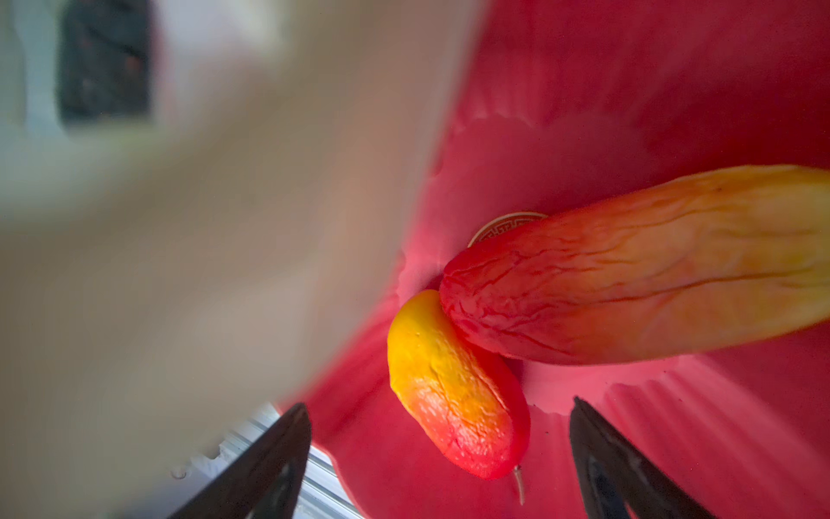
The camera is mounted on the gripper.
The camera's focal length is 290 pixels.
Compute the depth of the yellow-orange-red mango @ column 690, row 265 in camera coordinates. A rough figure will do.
Approx. 77 mm.
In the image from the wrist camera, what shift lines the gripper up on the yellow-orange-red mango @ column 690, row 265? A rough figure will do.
Right: 68 mm, up: 50 mm.
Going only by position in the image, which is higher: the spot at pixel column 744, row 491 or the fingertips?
The fingertips.
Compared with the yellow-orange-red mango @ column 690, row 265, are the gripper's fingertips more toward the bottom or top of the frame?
Bottom.
